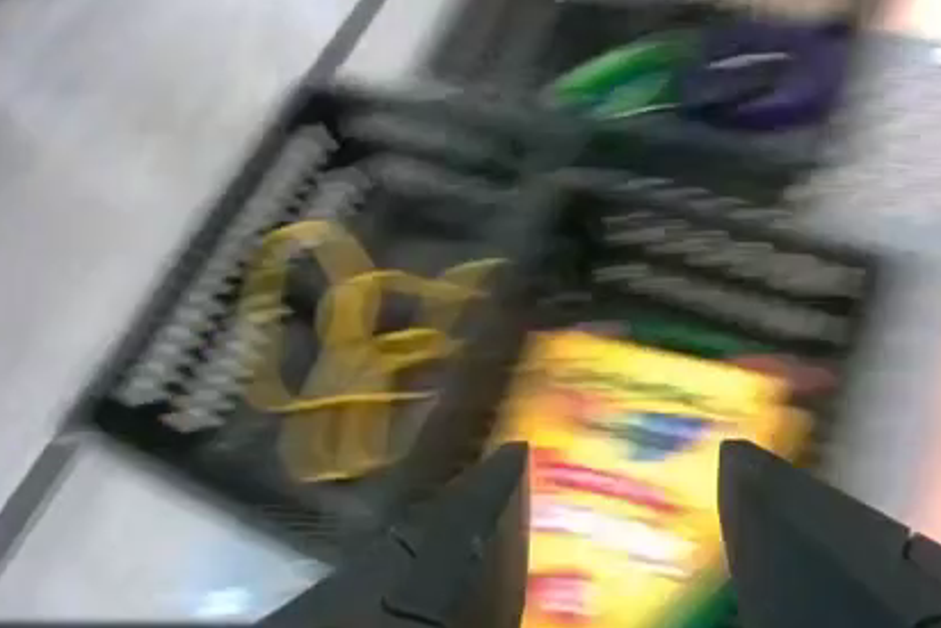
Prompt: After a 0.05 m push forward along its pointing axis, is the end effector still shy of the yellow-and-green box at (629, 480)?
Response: yes

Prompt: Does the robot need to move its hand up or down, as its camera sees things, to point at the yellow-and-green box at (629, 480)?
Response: down

